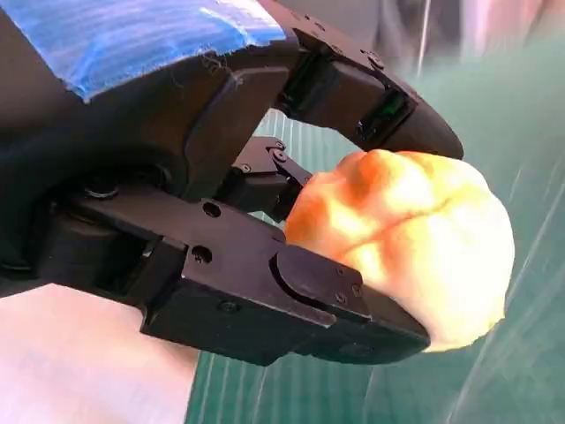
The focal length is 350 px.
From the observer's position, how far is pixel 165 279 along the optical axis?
6.4cm

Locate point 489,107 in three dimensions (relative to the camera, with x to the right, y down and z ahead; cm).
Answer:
(17.6, -9.1, 29.1)

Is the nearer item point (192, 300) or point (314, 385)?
point (192, 300)

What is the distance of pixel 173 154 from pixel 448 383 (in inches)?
5.89

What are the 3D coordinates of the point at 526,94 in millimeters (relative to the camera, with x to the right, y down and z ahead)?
(205, -100, 286)

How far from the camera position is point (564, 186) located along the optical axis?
20.5cm

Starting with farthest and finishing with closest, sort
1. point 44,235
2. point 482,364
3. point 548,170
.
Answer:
point 548,170
point 482,364
point 44,235

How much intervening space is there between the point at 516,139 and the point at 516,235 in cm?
9.8

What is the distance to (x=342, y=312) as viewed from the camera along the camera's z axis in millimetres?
73

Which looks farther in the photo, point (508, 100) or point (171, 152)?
point (508, 100)

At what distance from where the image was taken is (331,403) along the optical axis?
0.514 ft

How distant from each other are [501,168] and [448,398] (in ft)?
0.53

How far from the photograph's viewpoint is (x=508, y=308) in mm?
163

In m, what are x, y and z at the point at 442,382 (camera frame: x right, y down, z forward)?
(0.070, 0.073, 0.149)

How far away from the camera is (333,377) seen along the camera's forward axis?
16.5 cm

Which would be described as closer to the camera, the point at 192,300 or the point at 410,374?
the point at 192,300

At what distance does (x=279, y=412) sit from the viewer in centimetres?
16.1

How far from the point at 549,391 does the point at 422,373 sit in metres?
0.05

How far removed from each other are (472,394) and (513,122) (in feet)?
0.71

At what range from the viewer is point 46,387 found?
0.22 meters

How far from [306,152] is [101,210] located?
29.0 cm

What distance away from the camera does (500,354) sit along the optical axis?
0.490ft

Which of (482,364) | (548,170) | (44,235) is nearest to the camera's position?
(44,235)
